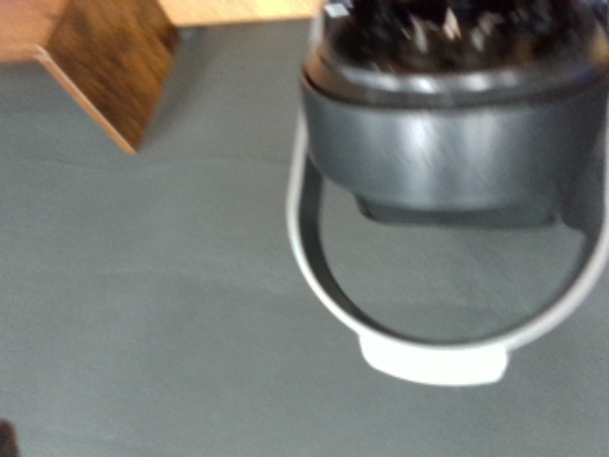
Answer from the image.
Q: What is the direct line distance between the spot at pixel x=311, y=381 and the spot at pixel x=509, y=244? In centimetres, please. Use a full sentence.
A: The Euclidean distance from the spot at pixel x=311, y=381 to the spot at pixel x=509, y=244 measures 18.7 centimetres.
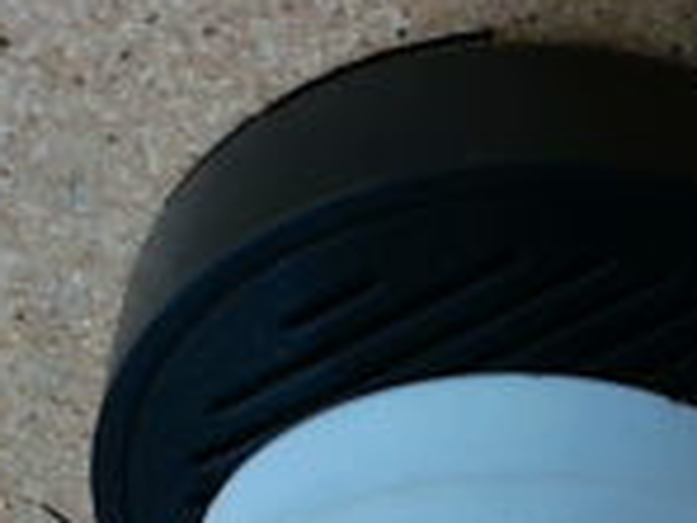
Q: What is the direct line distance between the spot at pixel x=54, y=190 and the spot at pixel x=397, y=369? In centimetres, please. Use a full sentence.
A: The Euclidean distance from the spot at pixel x=54, y=190 to the spot at pixel x=397, y=369 measures 5.7 centimetres.
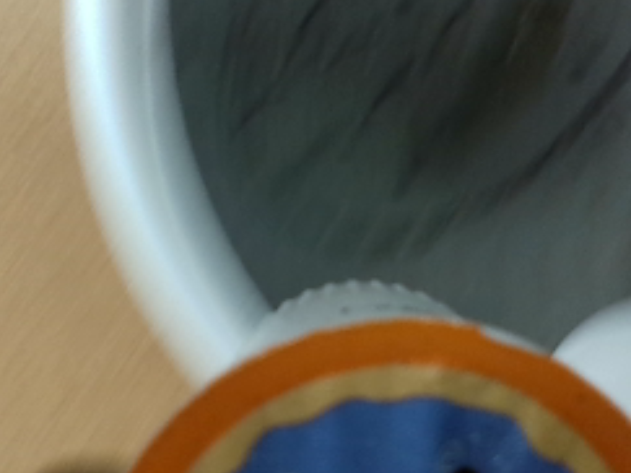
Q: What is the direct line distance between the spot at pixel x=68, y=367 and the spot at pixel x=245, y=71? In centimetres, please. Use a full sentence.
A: The Euclidean distance from the spot at pixel x=68, y=367 to the spot at pixel x=245, y=71 measures 31.0 centimetres.
